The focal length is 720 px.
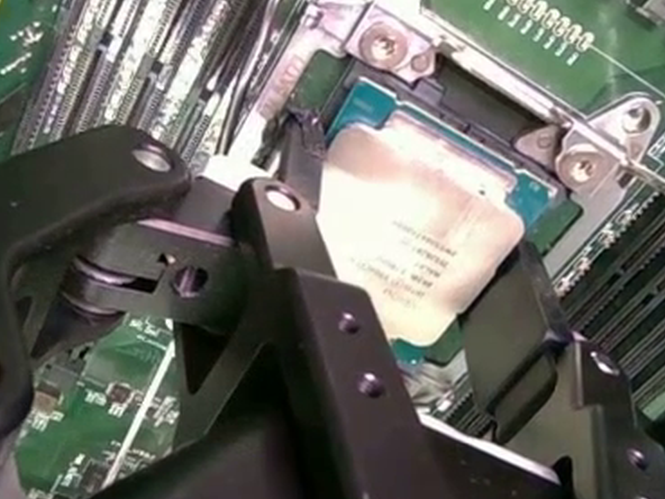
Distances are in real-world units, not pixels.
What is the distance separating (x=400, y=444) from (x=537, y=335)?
0.207 feet

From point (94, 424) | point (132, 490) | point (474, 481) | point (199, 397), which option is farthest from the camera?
point (94, 424)

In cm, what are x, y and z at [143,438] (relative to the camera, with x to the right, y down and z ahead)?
(-5.3, 5.3, 19.9)

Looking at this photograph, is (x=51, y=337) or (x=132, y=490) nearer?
(x=132, y=490)

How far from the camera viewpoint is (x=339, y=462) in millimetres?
69

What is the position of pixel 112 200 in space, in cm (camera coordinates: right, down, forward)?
(-2.9, -0.6, 9.6)

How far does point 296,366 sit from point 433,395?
105 millimetres

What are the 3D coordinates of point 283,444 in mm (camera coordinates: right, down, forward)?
(-5, 21, 76)

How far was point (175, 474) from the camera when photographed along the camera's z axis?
0.07 metres

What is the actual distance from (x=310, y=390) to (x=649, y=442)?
55mm

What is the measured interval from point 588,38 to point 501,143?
0.083ft

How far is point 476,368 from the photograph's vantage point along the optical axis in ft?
0.48

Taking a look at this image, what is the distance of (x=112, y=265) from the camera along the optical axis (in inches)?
4.02

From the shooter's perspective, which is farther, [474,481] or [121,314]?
[121,314]

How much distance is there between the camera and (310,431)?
75 mm

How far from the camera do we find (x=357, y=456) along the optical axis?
0.228ft

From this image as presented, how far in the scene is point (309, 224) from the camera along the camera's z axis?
0.11 meters

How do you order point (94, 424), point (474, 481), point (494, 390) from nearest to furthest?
point (474, 481), point (494, 390), point (94, 424)

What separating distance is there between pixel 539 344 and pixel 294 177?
0.05 metres

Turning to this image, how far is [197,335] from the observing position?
115mm

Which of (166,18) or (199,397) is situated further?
(166,18)

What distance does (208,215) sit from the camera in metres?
0.11
